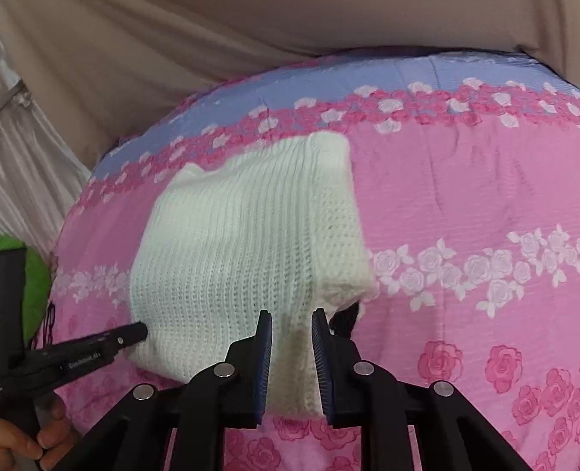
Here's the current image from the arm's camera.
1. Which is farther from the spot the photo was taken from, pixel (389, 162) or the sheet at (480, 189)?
The more distant is pixel (389, 162).
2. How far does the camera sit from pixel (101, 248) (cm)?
Around 38.3 centimetres.
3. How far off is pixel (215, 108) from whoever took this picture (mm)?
Its depth is about 488 millimetres.
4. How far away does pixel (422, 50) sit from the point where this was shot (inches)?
About 15.4 inches from the camera.
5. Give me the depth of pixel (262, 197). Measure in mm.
Depth: 191 millimetres.
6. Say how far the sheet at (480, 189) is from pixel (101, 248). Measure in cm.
About 54.6 centimetres.
